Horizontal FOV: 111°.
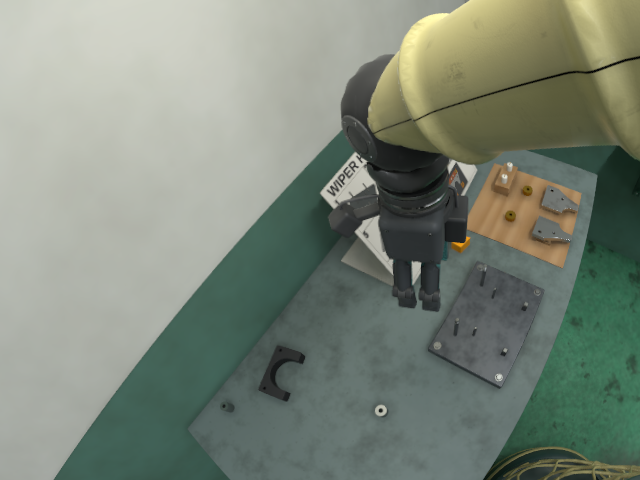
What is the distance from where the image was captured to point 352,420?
582mm

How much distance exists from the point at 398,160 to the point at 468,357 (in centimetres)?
50.9

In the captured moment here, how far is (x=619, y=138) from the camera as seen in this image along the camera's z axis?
63 mm

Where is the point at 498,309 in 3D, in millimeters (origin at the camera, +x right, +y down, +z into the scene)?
(363, 141, 594)

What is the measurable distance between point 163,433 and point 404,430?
0.534 meters

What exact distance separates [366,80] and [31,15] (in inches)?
15.85

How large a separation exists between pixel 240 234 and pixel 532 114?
56.6cm

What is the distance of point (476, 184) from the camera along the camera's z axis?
2.684 feet

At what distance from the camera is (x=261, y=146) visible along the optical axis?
57.1 cm

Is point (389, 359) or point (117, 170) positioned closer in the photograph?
point (117, 170)

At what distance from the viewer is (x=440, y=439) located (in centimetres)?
50.5

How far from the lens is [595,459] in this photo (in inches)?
32.18

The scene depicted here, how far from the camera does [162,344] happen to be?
1.790 ft

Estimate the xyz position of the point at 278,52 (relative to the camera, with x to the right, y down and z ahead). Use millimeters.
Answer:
(-73, -329, 513)

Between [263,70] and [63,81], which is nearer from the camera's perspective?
[63,81]

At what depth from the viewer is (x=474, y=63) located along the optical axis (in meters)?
0.098

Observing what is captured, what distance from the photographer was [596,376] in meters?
1.022

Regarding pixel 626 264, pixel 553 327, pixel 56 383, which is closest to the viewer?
pixel 56 383

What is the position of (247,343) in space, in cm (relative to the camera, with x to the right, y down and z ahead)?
(-16.9, 24.2, 73.3)

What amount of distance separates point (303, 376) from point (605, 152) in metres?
1.460

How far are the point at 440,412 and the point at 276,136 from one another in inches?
23.79

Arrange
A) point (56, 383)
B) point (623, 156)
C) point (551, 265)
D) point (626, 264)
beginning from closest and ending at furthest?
point (56, 383) < point (551, 265) < point (623, 156) < point (626, 264)
